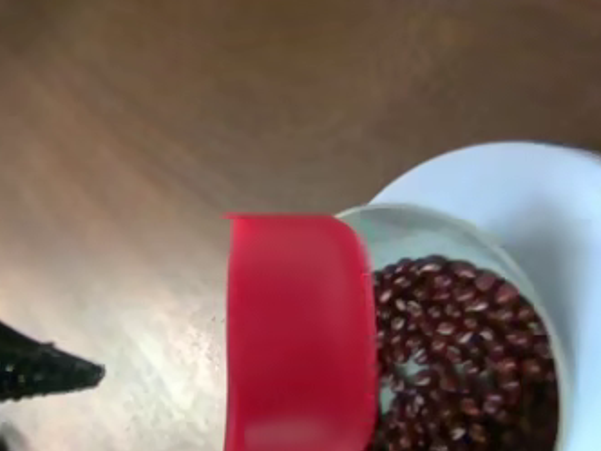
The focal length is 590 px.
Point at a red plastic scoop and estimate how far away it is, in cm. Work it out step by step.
Position in the image: (297, 350)
Endpoints: (228, 360), (375, 364)
Size in pixels = √((375 − 228)² + (364 − 360)²) = 147 px
Physical size ≈ 2.6 cm
Depth = focal length × physical size / size in pixels = 590 × 2.6 / 147 = 10.4 cm
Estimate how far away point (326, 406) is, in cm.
10.4
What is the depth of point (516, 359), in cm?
18.8
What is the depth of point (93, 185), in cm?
48.7
